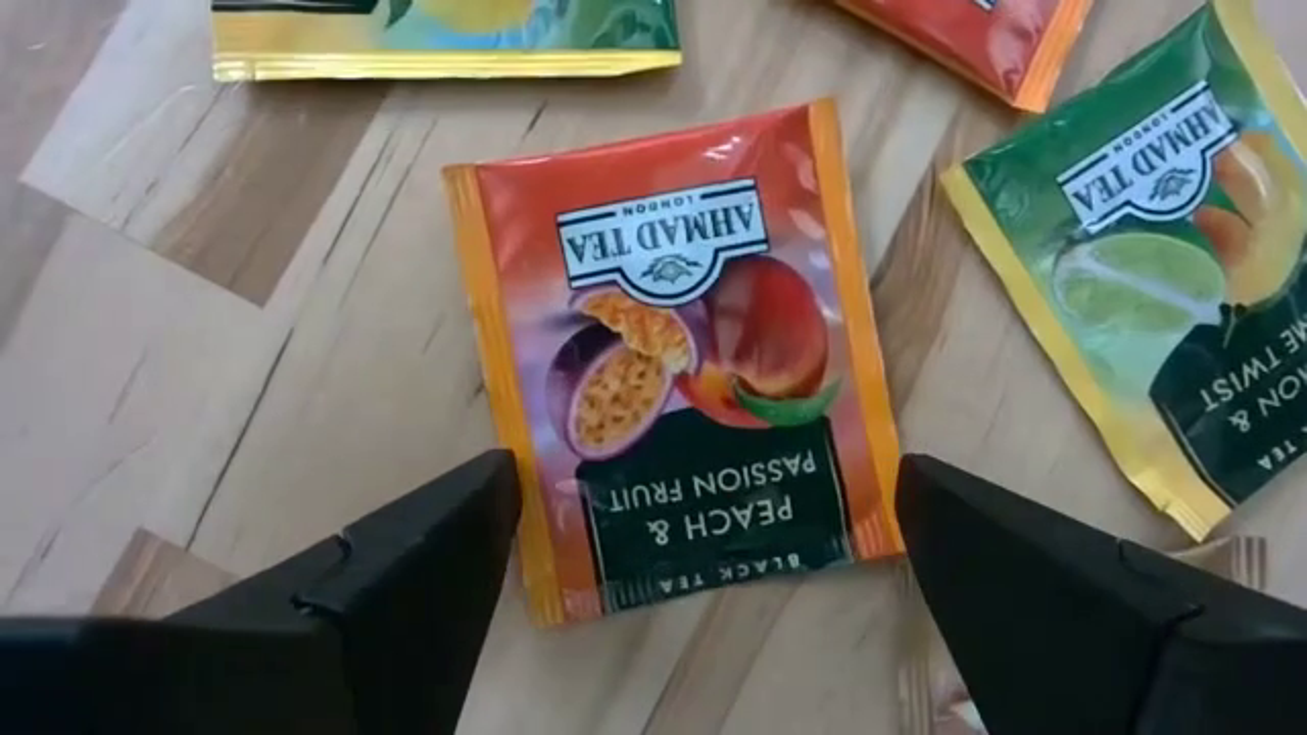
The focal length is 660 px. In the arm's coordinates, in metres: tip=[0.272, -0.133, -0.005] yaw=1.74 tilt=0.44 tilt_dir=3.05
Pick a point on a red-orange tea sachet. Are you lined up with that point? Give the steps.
Red-orange tea sachet: pixel (685, 358)
Going straight down, the gripper lands at: (719, 488)
Error right in the picture ≈ -0.006 m
Error up in the picture ≈ 0.021 m
Picture right, in the arm's axes = (cos(yaw), sin(yaw)) = (cos(1.74), sin(1.74)) = (-0.168, 0.986)
Picture up, in the arm's axes = (-sin(yaw), cos(yaw)) = (-0.986, -0.168)
Move = error right · picture right + error up · picture up = -0.006 · (-0.168, 0.986) + 0.021 · (-0.986, -0.168) = (-0.020, -0.009) m
New position = tip + move = (0.272, -0.133) + (-0.020, -0.009) = (0.252, -0.142) m
Length of the move = √((-0.020)² + (-0.009)²) = 0.022 m
Lined up (within 0.02 m)? 0.022 ≥ 0.02, so no
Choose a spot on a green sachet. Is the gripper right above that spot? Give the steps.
Green sachet: pixel (1165, 266)
Going straight down, the gripper lands at: (719, 488)
Error right in the picture ≈ 0.075 m
Error up in the picture ≈ 0.037 m
Picture right, in the arm's axes = (cos(yaw), sin(yaw)) = (cos(1.74), sin(1.74)) = (-0.168, 0.986)
Picture up, in the arm's axes = (-sin(yaw), cos(yaw)) = (-0.986, -0.168)
Move = error right · picture right + error up · picture up = 0.075 · (-0.168, 0.986) + 0.037 · (-0.986, -0.168) = (-0.049, 0.068) m
New position = tip + move = (0.272, -0.133) + (-0.049, 0.068) = (0.223, -0.065) m
Length of the move = √((-0.049)² + 0.068²) = 0.084 m
Lined up (within 0.02 m)? 0.084 ≥ 0.02, so no
